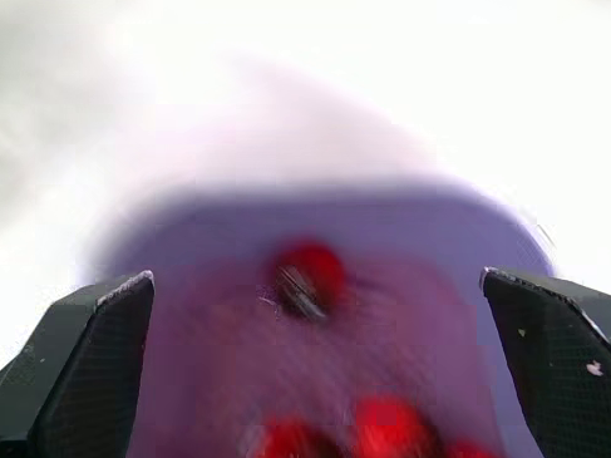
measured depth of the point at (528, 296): 3.4 in
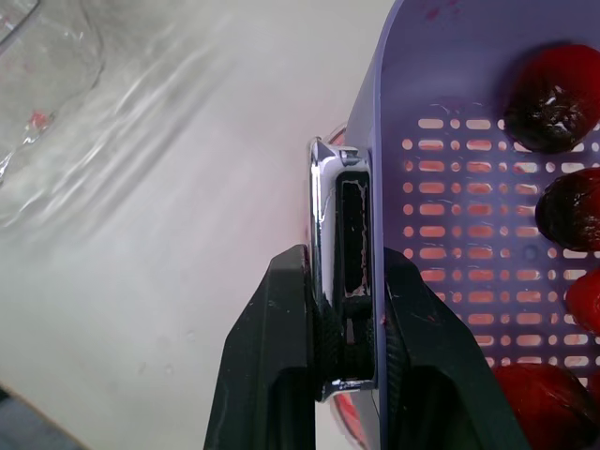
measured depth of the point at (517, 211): 5.5 in
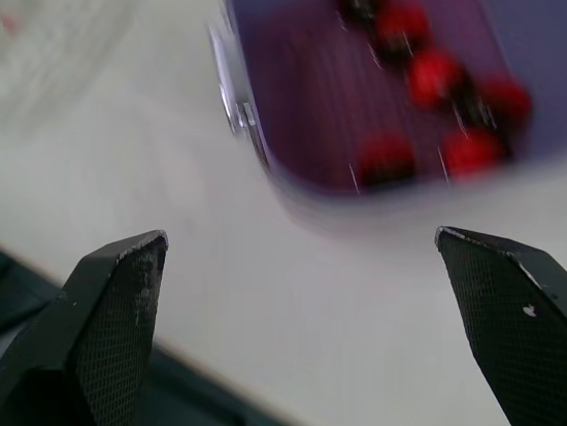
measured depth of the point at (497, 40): 8.5 in
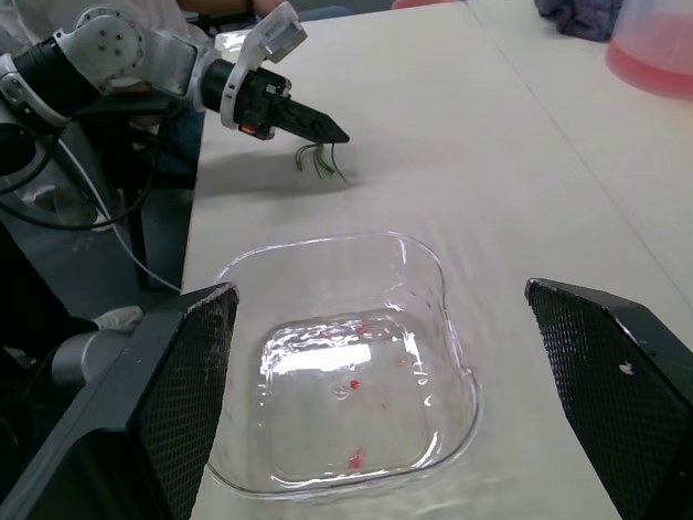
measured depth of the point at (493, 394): 11.6 in
